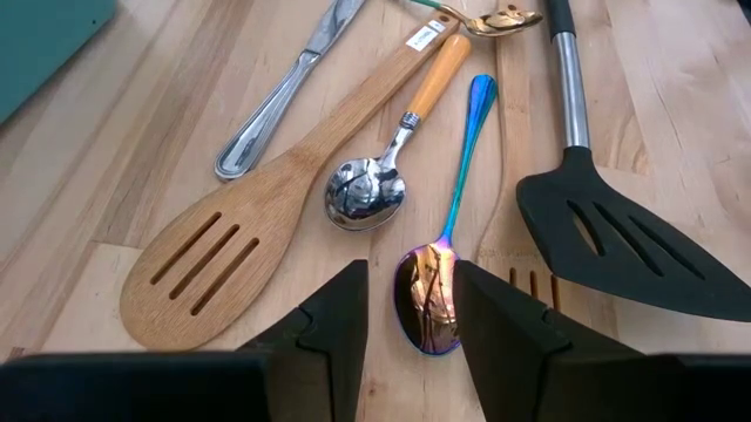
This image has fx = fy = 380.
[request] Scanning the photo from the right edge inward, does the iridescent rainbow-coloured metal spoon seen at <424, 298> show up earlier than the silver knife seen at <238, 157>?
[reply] yes
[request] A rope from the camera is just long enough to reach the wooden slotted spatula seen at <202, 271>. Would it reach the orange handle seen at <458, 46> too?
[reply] no
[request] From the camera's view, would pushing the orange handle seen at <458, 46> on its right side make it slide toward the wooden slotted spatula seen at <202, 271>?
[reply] yes
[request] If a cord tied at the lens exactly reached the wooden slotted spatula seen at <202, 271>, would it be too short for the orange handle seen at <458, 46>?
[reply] yes
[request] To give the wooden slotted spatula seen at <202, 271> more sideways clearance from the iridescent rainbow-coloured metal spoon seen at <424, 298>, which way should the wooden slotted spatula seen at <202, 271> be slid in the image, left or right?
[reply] left
